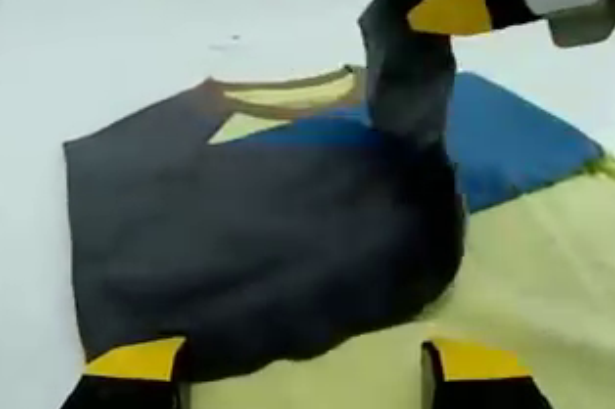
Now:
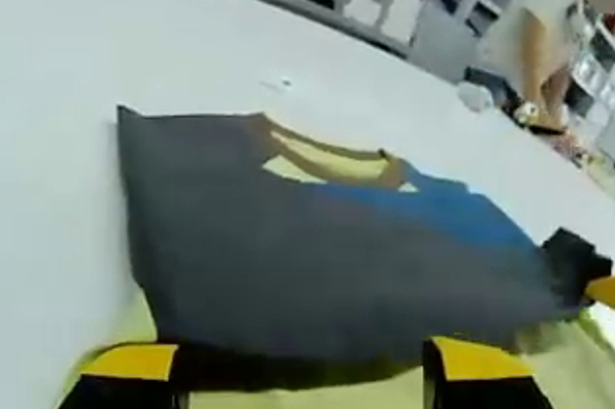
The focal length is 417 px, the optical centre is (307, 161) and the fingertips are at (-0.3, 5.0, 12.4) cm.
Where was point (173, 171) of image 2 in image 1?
[121, 181]
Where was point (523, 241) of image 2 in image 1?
[527, 108]
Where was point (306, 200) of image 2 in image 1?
[272, 149]
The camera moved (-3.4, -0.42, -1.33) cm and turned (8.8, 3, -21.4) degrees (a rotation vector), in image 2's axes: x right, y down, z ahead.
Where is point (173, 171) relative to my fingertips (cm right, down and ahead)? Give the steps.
In image 1: (121, 181)
Lens distortion: too large to triangulate
Depth by eye ~ 19.8 cm
Right of the camera ~ -6.6 cm
Down from the camera ~ 0.5 cm
From the fingertips = (right, down, depth) - fingertips = (-6.6, 0.5, 19.8) - (-0.3, 5.0, 12.4) = (-6.3, -4.5, 7.4) cm
Would the fingertips close on that exact spot? no
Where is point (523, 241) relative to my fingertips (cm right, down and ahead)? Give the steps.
In image 1: (527, 108)
Lens distortion: too large to triangulate
Depth by eye ~ 30.7 cm
Right of the camera ~ 18.0 cm
Down from the camera ~ 6.7 cm
From the fingertips = (right, down, depth) - fingertips = (18.0, 6.7, 30.7) - (-0.3, 5.0, 12.4) = (18.3, 1.7, 18.3) cm
Would the fingertips close on that exact spot? no
